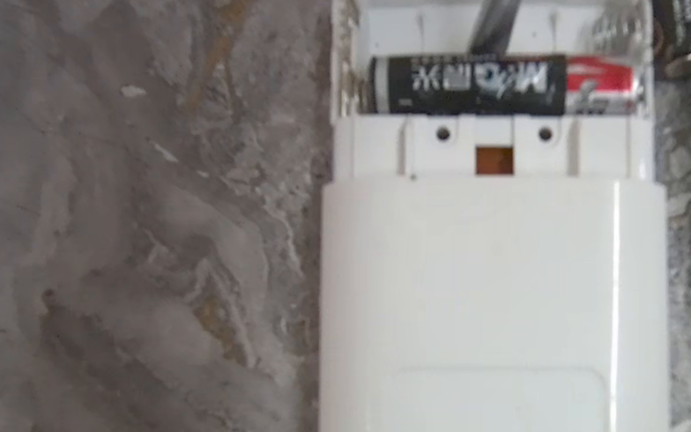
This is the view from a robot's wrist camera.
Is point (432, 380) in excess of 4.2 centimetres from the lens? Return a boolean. true
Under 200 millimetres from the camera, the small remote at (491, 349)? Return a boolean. true
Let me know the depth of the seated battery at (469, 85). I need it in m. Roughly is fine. From where the picture was taken, the seated battery at (469, 85) is about 0.10 metres away.
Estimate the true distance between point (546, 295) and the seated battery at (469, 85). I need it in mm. The seated battery at (469, 85) lies at a distance from point (546, 295) of about 34 millimetres.
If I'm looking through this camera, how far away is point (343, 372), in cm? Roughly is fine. In camera coordinates, point (343, 372) has a depth of 9 centimetres.
